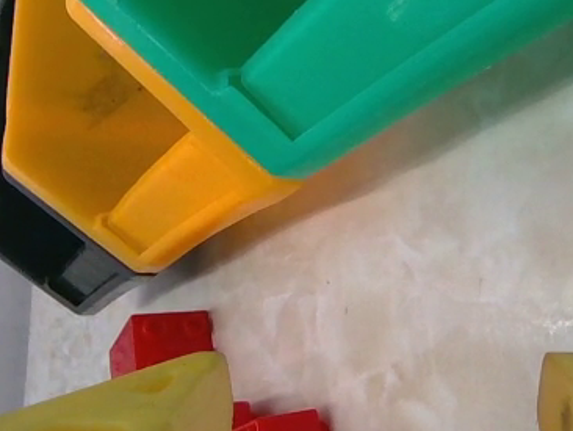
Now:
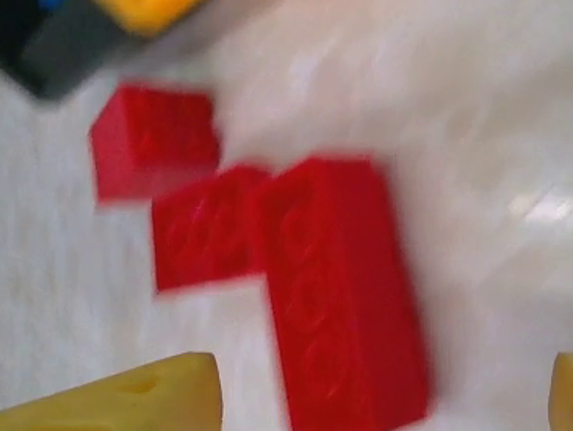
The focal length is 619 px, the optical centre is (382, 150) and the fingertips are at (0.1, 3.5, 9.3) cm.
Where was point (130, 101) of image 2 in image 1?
[143, 325]
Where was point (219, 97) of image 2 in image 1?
[216, 320]
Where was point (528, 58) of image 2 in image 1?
[416, 338]
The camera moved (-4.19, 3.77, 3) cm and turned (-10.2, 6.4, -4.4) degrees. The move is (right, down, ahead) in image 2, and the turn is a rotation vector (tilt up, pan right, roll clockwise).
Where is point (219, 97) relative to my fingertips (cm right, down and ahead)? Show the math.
Match in image 1: (216, 320)
Lens distortion: small
Without the rotation = (216, 320) rotated by (10.2, -6.4, 4.4) degrees = (137, 194)
Disparity in y = 194 - 97 = 97 px
Pixels from centre = 194 - 150 = 44 px
Depth = (focal length * move down - pixels from centre * move ahead) / disparity = (619 * 3.77 - 44 * 3) / 97 = (2333.63 - 132) / 97 = 2201.63 / 97 = 22.7 cm
Right of the camera = (x - centre x) * depth / focal length = (219 - 382) * 22.7 / 619 = -6.0 cm
Down from the camera = (y - centre y) * depth / focal length = (97 - 150) * 22.7 / 619 = -1.9 cm
From the fingertips = (right, down, depth) - fingertips = (-6.0, -1.9, 22.7) - (0.1, 3.5, 9.3) = (-6.1, -5.4, 13.4) cm
If I closed now, would that point be between the fingertips? no
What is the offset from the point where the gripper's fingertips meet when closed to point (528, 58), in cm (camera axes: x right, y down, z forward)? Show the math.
Match in image 1: (416, 338)
Lens distortion: small
Without the rotation = (416, 338) rotated by (10.2, -6.4, 4.4) degrees = (337, 222)
Disparity in x = 337 - 528 = -191 px
Pixels from centre = 337 - 382 = -45 px
Depth = (focal length * move right - pixels from centre * move ahead) / disparity = (619 * (-4.19) - (-45) * 3) / (-191) = (-2593.61 - (-135)) / (-191) = -2458.61 / (-191) = 12.9 cm
Right of the camera = (x - centre x) * depth / focal length = (528 - 382) * 12.9 / 619 = 3.0 cm
Down from the camera = (y - centre y) * depth / focal length = (58 - 150) * 12.9 / 619 = -1.9 cm
From the fingertips = (right, down, depth) - fingertips = (3.0, -1.9, 12.9) - (0.1, 3.5, 9.3) = (2.9, -5.4, 3.6) cm
If I closed now, would that point be between the fingertips? no
